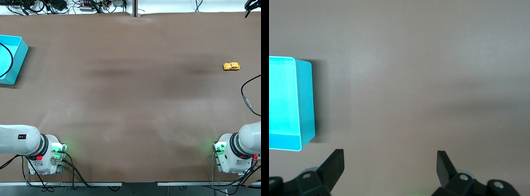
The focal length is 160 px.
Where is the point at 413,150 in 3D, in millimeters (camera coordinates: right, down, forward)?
(51, 202, 626)

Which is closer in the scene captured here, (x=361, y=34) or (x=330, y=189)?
(x=330, y=189)

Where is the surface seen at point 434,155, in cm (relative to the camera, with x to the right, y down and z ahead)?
(13.3, 22.1, 62.4)

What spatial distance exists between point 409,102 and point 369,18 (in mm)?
335

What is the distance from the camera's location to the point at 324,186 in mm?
88

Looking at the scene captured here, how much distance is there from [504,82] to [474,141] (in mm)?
242

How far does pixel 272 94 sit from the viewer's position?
0.63 metres

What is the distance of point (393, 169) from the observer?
2.121 feet

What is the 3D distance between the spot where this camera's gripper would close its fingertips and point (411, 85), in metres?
0.44

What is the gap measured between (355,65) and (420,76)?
243 mm

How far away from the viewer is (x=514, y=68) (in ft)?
1.81

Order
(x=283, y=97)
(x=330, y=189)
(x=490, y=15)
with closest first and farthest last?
(x=330, y=189)
(x=490, y=15)
(x=283, y=97)

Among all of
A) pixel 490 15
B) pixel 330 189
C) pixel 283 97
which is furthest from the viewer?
pixel 283 97

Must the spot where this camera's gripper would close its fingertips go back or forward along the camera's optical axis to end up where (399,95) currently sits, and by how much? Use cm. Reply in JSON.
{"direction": "forward", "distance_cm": 42.9}

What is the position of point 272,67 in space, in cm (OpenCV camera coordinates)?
(-50.0, -12.6, 60.8)

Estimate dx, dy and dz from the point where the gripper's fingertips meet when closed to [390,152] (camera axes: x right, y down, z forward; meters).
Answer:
(-0.032, 0.151, 0.471)

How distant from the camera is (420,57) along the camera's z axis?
1.856ft

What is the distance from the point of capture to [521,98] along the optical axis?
566mm

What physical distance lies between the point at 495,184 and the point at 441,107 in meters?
0.50

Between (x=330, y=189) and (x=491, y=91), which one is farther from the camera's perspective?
(x=491, y=91)

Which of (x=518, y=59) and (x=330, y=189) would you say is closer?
(x=330, y=189)

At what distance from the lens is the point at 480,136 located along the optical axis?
1.968 ft

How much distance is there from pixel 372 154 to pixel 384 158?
52 mm

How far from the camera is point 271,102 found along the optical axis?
632mm

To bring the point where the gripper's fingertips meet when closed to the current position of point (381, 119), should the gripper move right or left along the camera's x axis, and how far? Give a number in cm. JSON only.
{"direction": "left", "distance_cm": 6.5}

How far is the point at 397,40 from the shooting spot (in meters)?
0.56

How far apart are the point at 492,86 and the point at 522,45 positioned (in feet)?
0.55
